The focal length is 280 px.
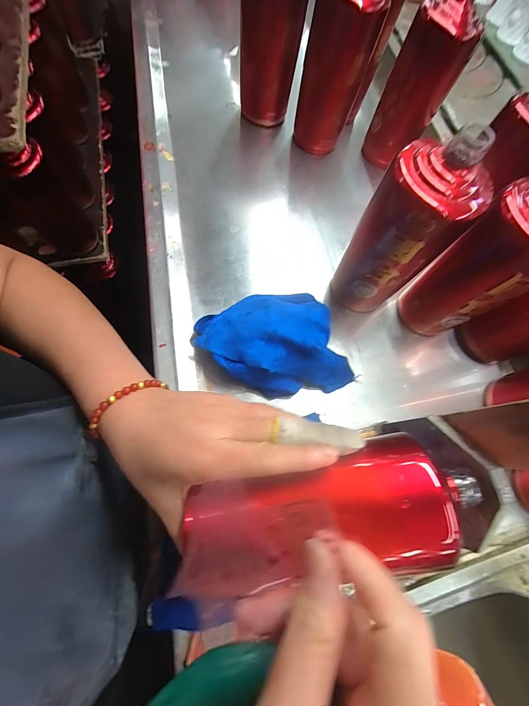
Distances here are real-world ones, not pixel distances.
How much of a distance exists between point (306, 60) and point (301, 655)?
60.5 cm

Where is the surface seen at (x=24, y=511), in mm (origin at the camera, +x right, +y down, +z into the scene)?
(-142, 94, 176)

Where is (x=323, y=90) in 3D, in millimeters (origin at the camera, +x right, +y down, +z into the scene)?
(84, -371, 385)

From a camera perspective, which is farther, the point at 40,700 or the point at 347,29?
the point at 347,29

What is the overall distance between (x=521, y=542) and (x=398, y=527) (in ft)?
0.743

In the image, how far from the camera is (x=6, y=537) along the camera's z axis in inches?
6.46

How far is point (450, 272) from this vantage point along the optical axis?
278 mm

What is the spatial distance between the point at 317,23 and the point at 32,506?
577 millimetres

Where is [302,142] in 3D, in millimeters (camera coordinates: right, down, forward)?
(61, -333, 435)

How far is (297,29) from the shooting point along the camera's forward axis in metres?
0.384

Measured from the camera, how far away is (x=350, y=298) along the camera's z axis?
0.329 metres

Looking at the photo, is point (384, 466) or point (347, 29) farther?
point (347, 29)

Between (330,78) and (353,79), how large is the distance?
0.044 m

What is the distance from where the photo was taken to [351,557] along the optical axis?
11.7cm

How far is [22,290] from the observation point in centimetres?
25.6

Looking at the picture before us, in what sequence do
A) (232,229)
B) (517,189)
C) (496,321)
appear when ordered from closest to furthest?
1. (517,189)
2. (496,321)
3. (232,229)

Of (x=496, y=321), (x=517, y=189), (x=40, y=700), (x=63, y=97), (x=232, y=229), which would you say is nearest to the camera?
(x=40, y=700)

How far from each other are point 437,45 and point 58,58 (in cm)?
62.4

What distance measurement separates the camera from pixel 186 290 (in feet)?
1.152

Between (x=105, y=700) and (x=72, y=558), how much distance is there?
223 mm

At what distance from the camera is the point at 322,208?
42.4 centimetres

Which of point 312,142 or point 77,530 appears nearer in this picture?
point 77,530

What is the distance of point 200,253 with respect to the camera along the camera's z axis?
14.36 inches
